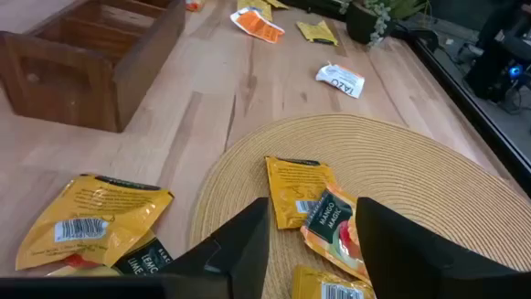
how far is the yellow-and-orange sachet near [329, 219] in front of gripper along the direction its pointing
[millimeters] Leave out the unit.
95
Which way should I jog the tool to line it up with the yellow-and-orange sachet near [329, 219], left or right?
right
What is the vertical displacement of the yellow-and-orange sachet near [329, 219] from the gripper axis in the gripper frame? [millimeters] Leave out the unit. Use signs: + is up.
-62
